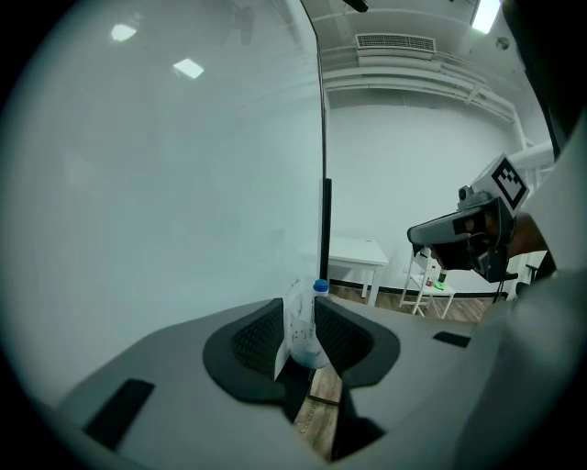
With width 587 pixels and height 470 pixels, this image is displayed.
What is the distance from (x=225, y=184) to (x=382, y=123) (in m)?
2.281

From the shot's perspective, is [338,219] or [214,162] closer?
[214,162]

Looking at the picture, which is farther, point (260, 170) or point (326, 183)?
point (326, 183)

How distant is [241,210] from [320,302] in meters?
0.087

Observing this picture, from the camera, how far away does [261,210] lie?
0.383 feet

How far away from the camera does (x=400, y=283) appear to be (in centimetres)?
156.5

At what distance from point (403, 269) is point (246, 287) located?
2107 mm

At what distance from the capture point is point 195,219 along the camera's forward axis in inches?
2.45

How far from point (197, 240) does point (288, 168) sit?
12.9cm

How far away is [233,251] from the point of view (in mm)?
89

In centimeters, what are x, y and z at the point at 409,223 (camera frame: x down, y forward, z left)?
(-12.1, 144.5, -144.1)

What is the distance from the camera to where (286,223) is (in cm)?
16.3

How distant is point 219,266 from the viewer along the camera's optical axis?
3.11 inches

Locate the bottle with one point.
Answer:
(307,323)

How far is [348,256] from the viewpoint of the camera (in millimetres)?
973

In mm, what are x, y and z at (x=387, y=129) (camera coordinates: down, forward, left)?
(-1360, 1366, -1221)

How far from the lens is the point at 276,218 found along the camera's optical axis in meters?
0.141
